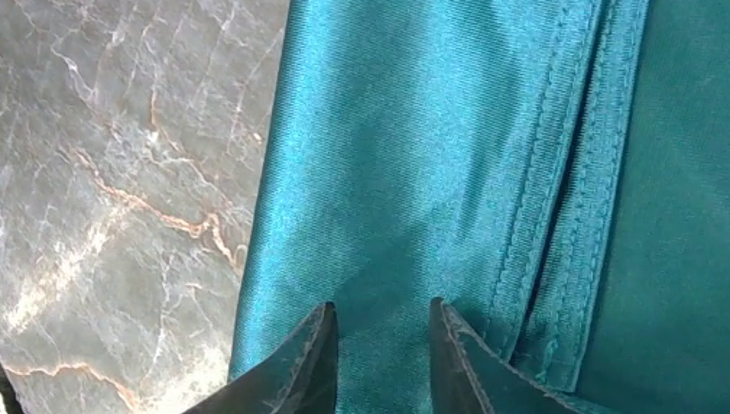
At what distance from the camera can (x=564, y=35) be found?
0.139 m

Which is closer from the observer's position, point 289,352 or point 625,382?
point 289,352

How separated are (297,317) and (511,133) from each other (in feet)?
0.238

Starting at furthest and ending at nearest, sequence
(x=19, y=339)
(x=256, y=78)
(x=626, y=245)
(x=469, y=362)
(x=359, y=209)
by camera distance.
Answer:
(x=19, y=339) > (x=256, y=78) > (x=359, y=209) > (x=626, y=245) > (x=469, y=362)

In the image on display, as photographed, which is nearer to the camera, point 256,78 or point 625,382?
point 625,382

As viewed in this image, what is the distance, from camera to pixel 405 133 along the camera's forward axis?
15.5cm

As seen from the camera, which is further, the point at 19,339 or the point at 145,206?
the point at 19,339

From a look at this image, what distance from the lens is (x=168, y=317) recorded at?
0.636ft

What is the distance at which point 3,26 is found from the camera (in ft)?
0.751

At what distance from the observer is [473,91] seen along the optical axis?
148mm

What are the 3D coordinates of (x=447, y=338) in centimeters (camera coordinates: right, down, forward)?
(1.6, 2.5, 11.9)

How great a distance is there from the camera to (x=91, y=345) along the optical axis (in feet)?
0.685

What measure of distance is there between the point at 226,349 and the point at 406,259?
65 millimetres

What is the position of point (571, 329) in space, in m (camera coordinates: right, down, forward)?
(0.047, 0.028, 0.139)

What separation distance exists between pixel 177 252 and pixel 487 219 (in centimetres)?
9.8

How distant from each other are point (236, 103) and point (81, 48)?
0.218ft

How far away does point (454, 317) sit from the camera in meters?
0.131

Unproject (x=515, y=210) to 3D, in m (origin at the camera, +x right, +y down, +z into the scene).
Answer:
(0.035, 0.001, 0.144)

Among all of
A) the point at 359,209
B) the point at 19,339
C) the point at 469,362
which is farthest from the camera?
the point at 19,339

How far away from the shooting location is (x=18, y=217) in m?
0.226

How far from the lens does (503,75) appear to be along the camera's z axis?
0.145 meters

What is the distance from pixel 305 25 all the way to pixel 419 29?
30 millimetres

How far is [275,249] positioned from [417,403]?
0.179 ft
